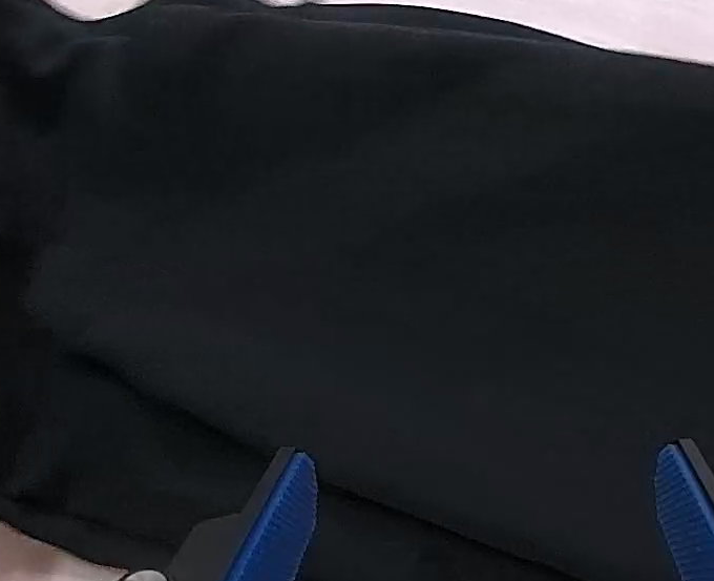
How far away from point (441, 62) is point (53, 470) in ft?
0.646

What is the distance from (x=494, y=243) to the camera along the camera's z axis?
190 millimetres

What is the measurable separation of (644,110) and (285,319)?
0.426 ft

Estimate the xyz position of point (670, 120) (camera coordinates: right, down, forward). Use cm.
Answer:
(9.5, -5.4, 17.8)

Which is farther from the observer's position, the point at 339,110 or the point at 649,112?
the point at 339,110

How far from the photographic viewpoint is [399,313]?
19.3cm

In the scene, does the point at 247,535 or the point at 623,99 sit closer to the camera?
the point at 247,535

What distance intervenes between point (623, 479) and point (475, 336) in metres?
0.059

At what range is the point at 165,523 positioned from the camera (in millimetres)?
197

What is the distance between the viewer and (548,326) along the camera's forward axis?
0.180m

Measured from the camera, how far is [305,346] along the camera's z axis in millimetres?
196

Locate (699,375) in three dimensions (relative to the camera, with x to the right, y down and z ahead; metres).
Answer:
(0.096, 0.025, 0.163)

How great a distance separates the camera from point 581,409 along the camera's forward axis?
170 millimetres

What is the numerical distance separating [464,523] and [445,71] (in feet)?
0.459

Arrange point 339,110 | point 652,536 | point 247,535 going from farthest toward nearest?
point 339,110 → point 652,536 → point 247,535

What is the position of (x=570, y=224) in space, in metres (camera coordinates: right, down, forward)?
(0.063, -0.020, 0.185)

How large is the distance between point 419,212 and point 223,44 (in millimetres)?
98

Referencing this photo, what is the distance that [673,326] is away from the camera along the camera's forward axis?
16.9 centimetres

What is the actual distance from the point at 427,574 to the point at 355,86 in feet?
0.507

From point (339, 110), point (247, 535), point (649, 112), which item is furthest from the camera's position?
point (339, 110)

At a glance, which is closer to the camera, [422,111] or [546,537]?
[546,537]

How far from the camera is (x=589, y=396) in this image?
170 mm

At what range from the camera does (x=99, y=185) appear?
233 mm
